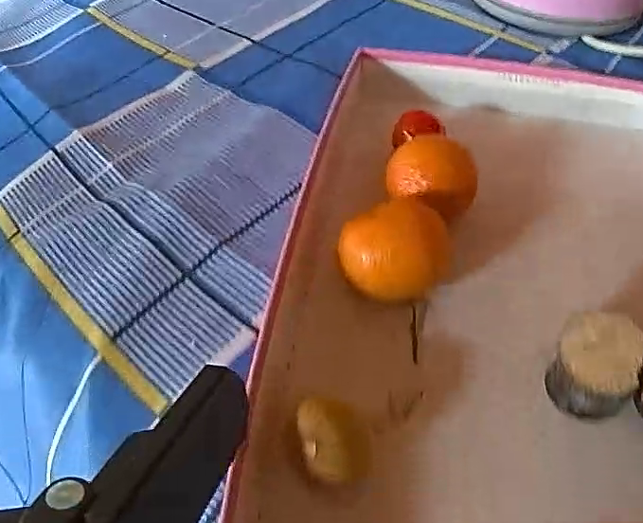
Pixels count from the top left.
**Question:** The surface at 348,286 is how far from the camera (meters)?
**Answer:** It's roughly 0.234 meters from the lens.

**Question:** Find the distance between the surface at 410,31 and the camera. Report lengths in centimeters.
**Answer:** Estimated at 37.6 centimeters.

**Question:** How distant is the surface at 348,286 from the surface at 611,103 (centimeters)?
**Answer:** About 18.2 centimeters, straight-line.

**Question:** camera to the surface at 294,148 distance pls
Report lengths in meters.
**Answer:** Around 0.298 meters.

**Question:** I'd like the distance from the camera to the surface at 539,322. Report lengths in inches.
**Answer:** I'd say 8.5 inches.

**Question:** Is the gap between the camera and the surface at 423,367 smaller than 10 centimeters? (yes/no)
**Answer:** No.

